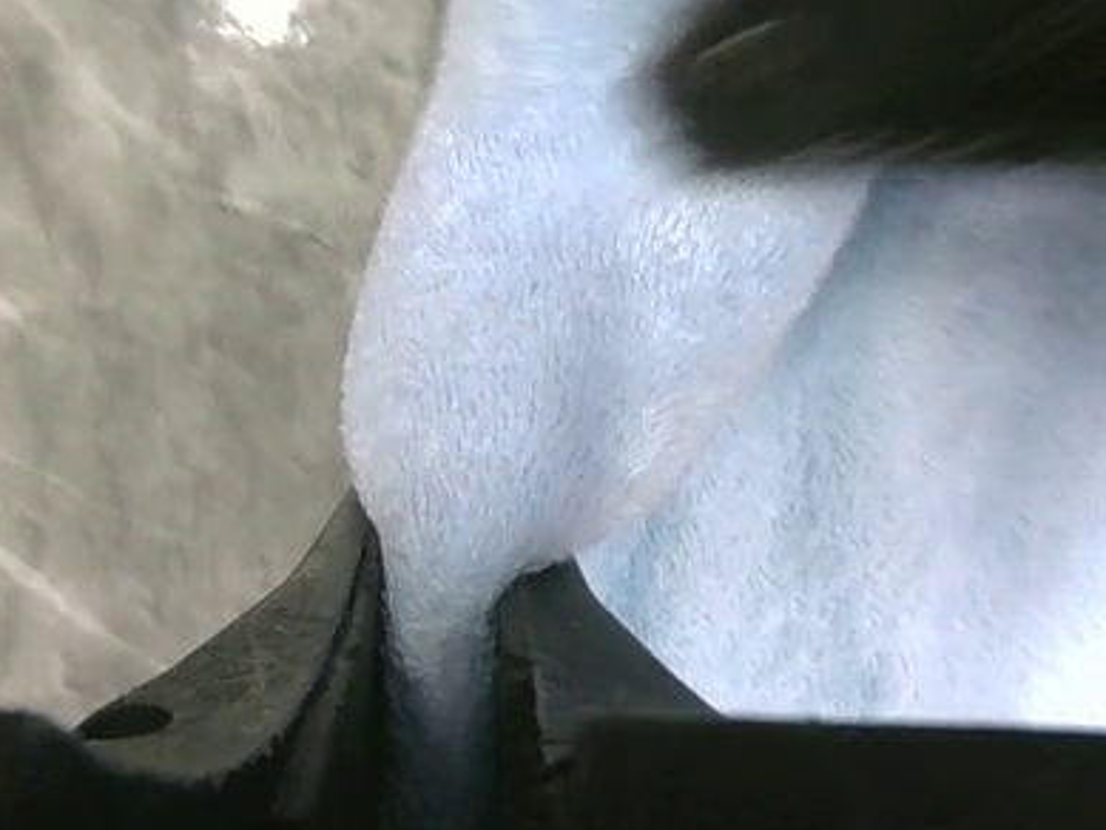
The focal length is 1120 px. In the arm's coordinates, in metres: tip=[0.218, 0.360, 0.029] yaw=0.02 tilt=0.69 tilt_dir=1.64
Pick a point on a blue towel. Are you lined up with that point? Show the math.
Blue towel: pixel (990, 447)
Spot straight below the gripper: (452, 516)
Gap right in the image ≈ 0.075 m
Gap up in the image ≈ 0.005 m
Image right, in the arm's axes = (cos(yaw), sin(yaw)) = (cos(0.02), sin(0.02)) = (1.000, 0.020)
Image up, in the arm's axes = (-sin(yaw), cos(yaw)) = (-0.020, 1.000)
Move = gap right * image right + gap up * image up = 0.075 * (1.000, 0.020) + 0.005 * (-0.020, 1.000) = (0.075, 0.007) m
New position = tip + move = (0.218, 0.360) + (0.075, 0.007) = (0.293, 0.367) m
Distance to move = sqrt(0.075^2 + 0.007^2) = 0.075 m
Lined up (within 0.02 m)? 0.075 >= 0.02, so no
